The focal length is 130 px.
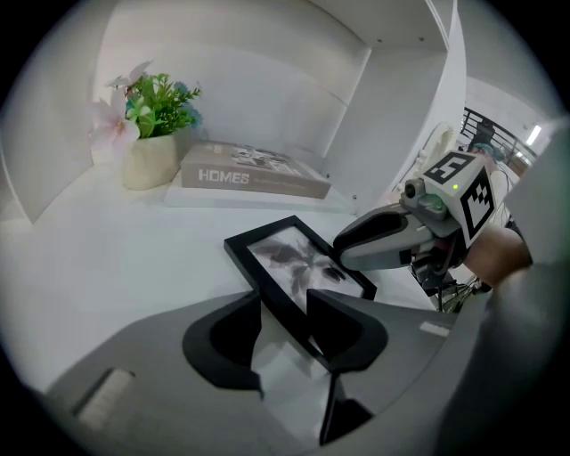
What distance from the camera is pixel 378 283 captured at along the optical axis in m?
0.18

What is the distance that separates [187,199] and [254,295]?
6.31 inches

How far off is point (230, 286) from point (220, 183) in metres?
0.15

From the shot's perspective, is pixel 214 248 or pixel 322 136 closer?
pixel 214 248

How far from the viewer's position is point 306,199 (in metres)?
0.27

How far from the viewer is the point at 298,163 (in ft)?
1.08

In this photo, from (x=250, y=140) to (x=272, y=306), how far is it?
1.222 feet

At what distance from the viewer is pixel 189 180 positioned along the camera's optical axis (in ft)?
0.53

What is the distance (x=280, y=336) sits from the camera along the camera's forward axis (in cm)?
9.2

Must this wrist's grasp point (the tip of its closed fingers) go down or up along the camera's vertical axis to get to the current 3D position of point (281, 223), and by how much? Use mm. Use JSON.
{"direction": "up", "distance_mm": 58}

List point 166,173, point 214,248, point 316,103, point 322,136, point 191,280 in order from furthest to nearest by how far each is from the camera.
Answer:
point 322,136, point 316,103, point 166,173, point 214,248, point 191,280

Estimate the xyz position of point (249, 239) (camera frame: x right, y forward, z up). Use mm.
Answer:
(-39, 146, -14)

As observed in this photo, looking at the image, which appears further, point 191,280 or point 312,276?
point 312,276

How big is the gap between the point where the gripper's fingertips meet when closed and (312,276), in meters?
0.03

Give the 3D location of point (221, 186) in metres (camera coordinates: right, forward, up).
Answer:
(-0.097, 0.189, 0.061)

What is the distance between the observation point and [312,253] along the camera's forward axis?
0.534 feet

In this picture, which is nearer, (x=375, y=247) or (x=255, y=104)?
(x=375, y=247)

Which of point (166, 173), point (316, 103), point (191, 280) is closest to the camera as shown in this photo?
point (191, 280)

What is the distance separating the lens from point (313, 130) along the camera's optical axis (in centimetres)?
35.4

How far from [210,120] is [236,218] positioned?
0.27m

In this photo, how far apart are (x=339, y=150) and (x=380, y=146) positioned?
0.14 meters

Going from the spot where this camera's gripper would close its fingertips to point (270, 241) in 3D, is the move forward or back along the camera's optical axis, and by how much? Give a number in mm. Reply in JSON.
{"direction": "forward", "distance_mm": 44}

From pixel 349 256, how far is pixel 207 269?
0.483 feet

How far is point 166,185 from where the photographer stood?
0.17 metres

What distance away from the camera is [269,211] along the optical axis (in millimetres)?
220

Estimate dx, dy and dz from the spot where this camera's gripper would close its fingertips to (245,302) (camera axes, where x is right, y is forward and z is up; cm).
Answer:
(-3.2, -3.7, 0.7)

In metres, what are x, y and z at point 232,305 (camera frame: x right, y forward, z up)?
(-0.030, 0.067, -0.045)
